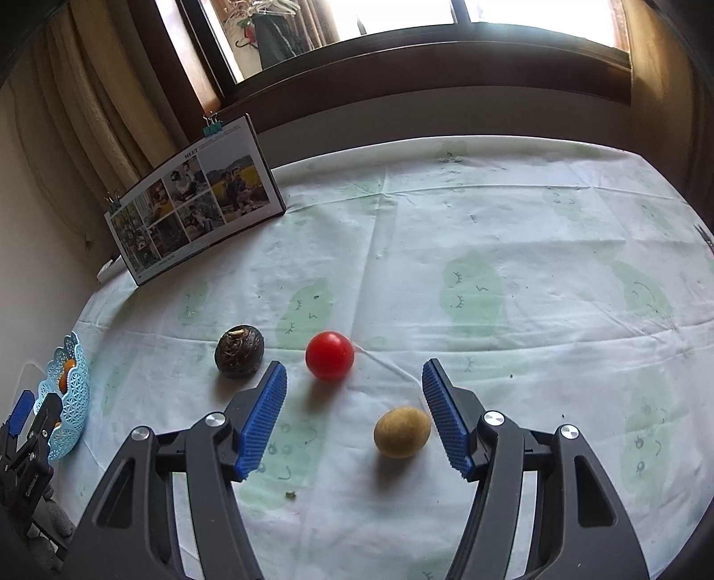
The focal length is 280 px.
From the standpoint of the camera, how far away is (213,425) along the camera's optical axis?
6.8cm

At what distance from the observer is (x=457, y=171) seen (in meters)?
0.281

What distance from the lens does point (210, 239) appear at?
0.337 m

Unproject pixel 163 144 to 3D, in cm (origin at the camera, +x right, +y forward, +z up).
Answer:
(-57.3, 57.6, 44.6)

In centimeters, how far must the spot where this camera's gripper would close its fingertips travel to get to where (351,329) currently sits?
5.8

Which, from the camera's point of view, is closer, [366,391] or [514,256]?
[366,391]

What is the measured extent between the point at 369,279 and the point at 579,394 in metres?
0.168

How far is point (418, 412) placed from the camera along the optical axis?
12.1 centimetres

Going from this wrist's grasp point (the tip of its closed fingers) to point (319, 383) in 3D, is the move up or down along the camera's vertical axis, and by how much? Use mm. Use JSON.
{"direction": "down", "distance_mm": 20}

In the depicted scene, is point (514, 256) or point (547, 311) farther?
point (514, 256)

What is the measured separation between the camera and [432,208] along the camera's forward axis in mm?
248

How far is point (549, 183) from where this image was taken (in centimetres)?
22.9

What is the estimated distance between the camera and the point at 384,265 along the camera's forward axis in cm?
21.6

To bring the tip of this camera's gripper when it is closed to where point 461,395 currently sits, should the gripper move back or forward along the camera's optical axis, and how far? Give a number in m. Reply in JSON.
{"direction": "back", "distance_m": 0.042}

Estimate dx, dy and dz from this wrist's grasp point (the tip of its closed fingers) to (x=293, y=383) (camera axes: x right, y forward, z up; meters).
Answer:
(-0.041, 0.040, -0.023)

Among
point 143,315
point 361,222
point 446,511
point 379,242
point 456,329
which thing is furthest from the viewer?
point 143,315

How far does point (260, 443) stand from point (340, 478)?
6.7 cm

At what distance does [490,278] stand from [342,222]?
0.515 feet

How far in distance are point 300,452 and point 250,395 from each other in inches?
2.88

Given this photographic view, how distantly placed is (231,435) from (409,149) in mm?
363

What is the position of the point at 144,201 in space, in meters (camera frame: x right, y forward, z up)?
(-0.307, 0.295, 0.135)

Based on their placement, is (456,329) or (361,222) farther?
(361,222)

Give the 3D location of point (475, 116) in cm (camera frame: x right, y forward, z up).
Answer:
(27.1, 48.1, 40.1)

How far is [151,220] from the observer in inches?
12.23

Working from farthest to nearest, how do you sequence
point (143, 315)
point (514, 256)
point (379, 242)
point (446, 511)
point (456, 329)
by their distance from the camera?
1. point (143, 315)
2. point (379, 242)
3. point (514, 256)
4. point (456, 329)
5. point (446, 511)

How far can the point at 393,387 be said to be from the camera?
14.9cm

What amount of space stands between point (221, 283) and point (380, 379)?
0.206 metres
